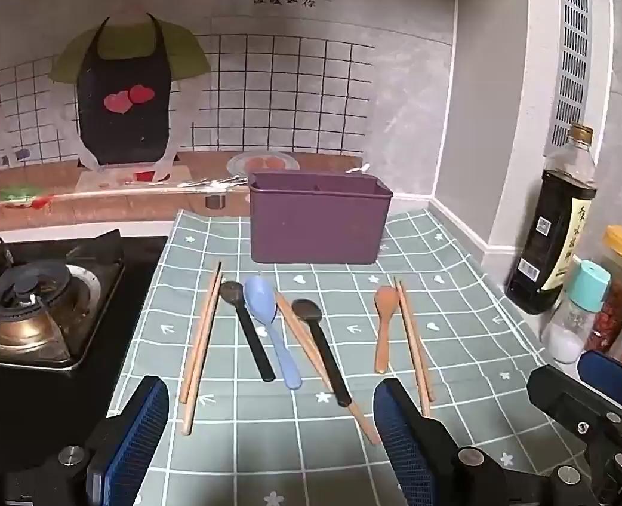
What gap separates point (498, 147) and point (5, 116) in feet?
2.651

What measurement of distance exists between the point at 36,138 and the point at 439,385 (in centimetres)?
70.3

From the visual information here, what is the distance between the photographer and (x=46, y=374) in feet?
0.869

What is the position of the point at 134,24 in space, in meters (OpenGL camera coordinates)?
(-0.260, 0.366, -0.442)

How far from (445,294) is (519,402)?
0.192 meters

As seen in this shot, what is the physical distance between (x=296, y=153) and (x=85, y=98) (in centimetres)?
36.8

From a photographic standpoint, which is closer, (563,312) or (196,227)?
(563,312)

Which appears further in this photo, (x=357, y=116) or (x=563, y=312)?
(x=357, y=116)

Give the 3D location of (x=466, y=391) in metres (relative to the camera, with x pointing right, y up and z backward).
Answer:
(0.155, -0.130, -0.317)

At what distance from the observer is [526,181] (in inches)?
17.94

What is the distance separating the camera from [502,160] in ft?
1.499

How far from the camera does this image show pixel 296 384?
310 millimetres

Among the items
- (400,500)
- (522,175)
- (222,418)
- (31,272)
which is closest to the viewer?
(400,500)

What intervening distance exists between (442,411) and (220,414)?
196 millimetres

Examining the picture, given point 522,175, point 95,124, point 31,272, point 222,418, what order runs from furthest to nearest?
point 95,124 → point 522,175 → point 31,272 → point 222,418

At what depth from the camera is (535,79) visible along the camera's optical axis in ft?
1.265

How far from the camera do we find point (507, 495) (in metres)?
0.057

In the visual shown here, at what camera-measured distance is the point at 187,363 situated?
31.3 centimetres

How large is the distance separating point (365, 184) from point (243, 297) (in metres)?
0.253

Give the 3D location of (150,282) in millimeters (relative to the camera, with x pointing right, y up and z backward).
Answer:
(-198, -34, -423)

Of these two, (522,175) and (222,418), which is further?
(522,175)

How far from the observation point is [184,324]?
14.46 inches

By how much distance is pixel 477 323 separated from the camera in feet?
1.380
